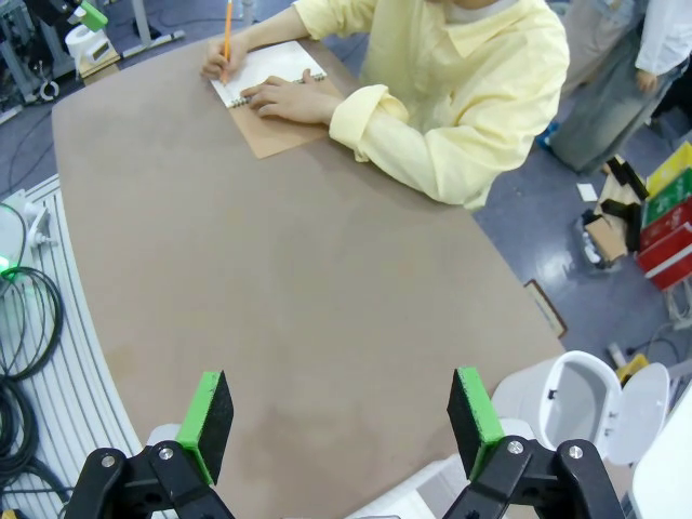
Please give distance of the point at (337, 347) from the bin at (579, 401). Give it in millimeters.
346 mm

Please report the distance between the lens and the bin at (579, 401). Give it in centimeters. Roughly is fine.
46 cm

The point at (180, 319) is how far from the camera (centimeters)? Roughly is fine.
49 cm

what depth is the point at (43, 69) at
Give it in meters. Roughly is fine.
1.56 m

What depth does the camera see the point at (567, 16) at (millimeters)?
1270 mm

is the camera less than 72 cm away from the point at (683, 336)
no

